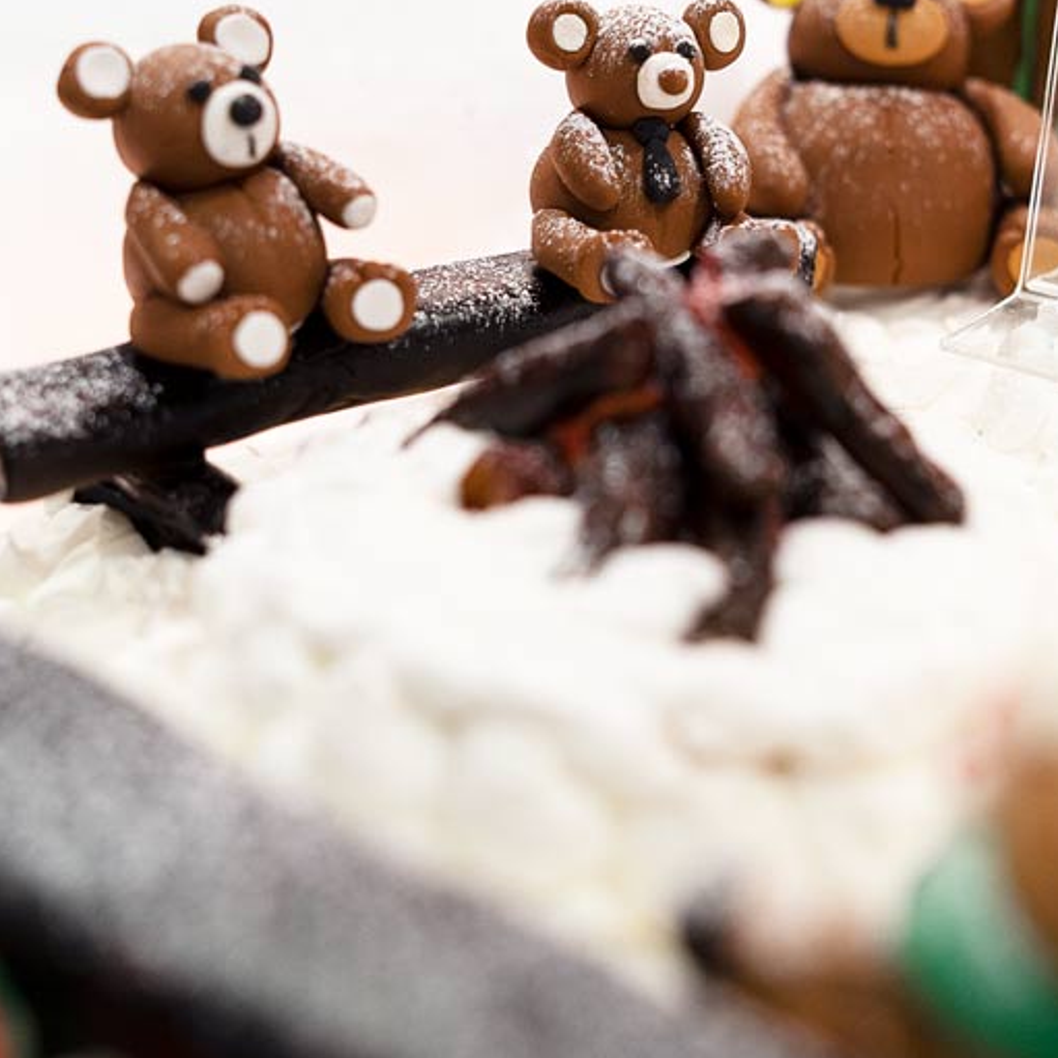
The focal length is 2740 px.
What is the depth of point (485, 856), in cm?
45.6
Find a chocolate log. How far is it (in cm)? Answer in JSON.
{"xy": [224, 413], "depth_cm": 62.3}
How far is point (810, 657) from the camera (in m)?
0.48
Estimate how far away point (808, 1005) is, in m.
0.42
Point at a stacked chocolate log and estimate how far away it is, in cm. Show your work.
Location: (698, 423)
Endpoints: (462, 392), (955, 485)
Span in the image = √((955 - 462)² + (485 - 392)²) = 502 px
Physical span ≈ 9.5 cm
Distance from the camera = focal length · physical span / span in the image = 2740 · 9.5 / 502 = 51.9 cm
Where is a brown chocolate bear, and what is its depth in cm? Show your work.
Location: (228, 208)
Endpoints: (102, 42), (290, 346)
Span in the image = √((290 - 102)² + (346 - 42)²) = 357 px
Physical span ≈ 7.9 cm
Distance from the camera = focal length · physical span / span in the image = 2740 · 7.9 / 357 = 60.6 cm
